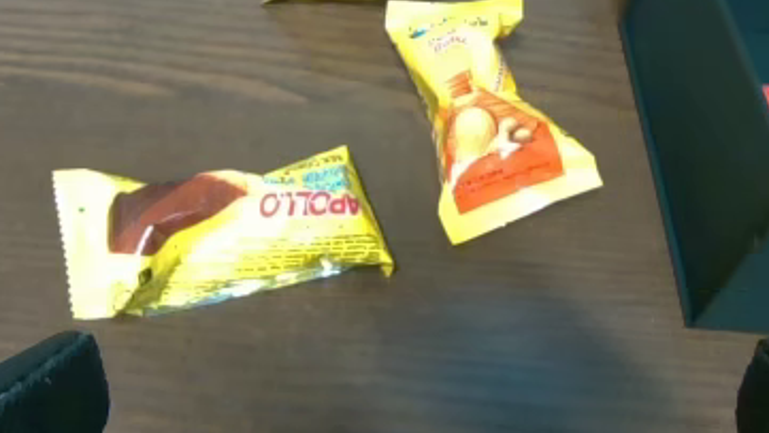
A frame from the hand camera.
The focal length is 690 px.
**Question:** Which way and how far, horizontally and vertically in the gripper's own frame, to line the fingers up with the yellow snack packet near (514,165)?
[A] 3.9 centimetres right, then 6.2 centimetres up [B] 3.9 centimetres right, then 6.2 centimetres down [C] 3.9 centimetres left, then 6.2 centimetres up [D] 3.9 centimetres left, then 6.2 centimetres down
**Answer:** [B]

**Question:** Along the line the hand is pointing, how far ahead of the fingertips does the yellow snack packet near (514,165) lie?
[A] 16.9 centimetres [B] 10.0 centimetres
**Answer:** [A]

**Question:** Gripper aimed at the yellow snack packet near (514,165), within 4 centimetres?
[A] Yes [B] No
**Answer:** [B]

